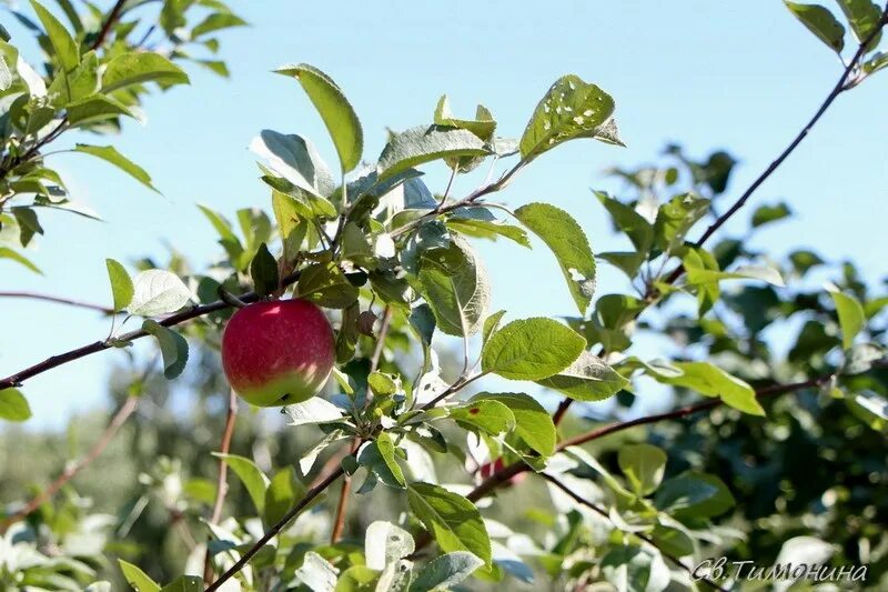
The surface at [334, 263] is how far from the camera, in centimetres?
Close to 90.5 cm.
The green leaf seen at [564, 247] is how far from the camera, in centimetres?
Close to 92.4 cm.
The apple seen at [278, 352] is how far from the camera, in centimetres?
Close to 90.3 cm.
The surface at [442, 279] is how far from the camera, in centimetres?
Close to 93.6 cm.
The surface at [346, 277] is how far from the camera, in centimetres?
Close to 92.5 cm.
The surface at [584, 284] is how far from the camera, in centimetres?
Close to 93.1 cm.
